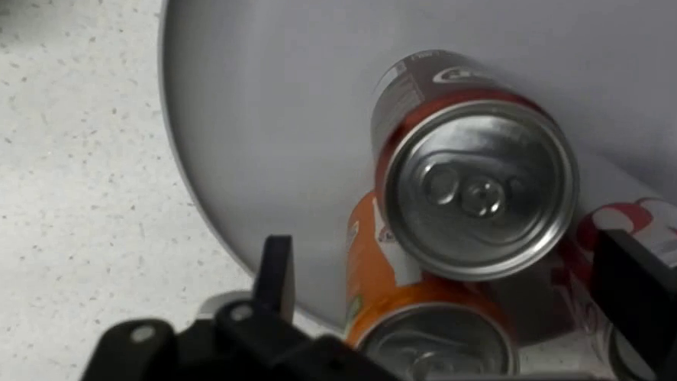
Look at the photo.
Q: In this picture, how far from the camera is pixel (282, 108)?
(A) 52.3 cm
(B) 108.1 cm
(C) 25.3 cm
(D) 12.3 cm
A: C
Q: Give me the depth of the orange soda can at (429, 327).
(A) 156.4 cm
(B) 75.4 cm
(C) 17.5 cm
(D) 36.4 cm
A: C
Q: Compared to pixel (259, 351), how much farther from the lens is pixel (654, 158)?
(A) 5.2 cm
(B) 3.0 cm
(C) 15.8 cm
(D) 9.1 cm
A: C
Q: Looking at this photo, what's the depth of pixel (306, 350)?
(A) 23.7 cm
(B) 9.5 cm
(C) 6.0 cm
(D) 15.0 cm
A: B
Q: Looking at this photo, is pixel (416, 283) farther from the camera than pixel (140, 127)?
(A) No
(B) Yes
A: A
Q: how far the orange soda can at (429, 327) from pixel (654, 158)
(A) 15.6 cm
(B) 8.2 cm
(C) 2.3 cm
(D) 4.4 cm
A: A
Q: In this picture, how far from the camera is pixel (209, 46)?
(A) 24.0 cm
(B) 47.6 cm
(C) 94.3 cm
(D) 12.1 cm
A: A
